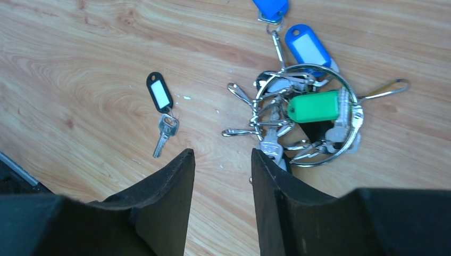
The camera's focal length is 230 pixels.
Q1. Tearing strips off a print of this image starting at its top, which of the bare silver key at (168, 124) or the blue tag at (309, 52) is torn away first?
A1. The blue tag.

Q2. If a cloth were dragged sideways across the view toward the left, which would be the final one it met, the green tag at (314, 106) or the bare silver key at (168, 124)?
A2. The bare silver key.

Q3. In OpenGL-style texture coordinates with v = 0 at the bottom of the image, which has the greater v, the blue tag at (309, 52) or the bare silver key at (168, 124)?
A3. The blue tag.

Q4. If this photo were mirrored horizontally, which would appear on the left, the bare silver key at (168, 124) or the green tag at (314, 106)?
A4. The green tag.

